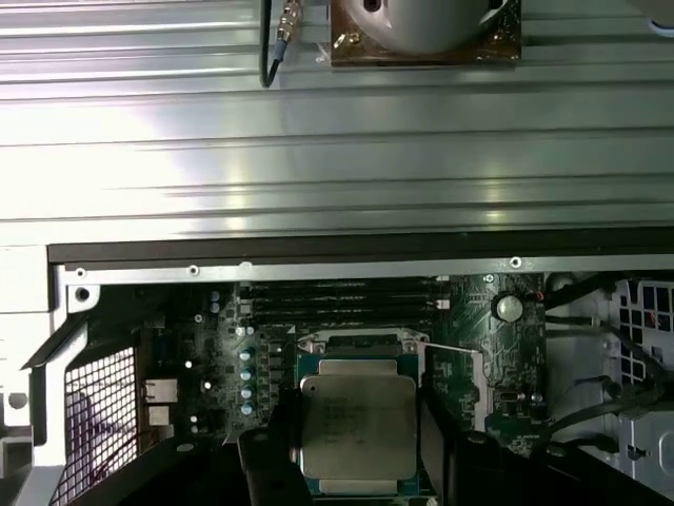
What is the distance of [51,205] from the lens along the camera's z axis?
1.153 feet

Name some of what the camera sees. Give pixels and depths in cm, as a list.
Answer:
- cpu [357,427]: 15.2 cm

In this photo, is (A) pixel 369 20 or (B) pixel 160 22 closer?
(A) pixel 369 20

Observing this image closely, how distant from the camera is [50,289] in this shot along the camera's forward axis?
17.9cm

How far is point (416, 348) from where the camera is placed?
316 mm

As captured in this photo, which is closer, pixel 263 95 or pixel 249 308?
pixel 249 308

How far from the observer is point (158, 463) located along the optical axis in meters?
0.094

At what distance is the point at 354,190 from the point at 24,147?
28.4cm

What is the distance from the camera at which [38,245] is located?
7.00 inches

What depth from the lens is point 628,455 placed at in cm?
31.1

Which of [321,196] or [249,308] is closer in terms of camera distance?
[249,308]

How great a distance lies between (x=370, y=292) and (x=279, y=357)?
3.37 inches

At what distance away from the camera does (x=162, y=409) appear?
0.300 m

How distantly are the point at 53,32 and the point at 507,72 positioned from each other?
39.0cm

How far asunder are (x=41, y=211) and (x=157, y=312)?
0.153 m

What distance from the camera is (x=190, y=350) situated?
327 mm

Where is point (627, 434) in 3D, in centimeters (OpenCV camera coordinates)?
(22.0, 13.1, 31.1)

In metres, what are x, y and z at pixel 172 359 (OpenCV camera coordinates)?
(-0.127, 0.077, 0.323)
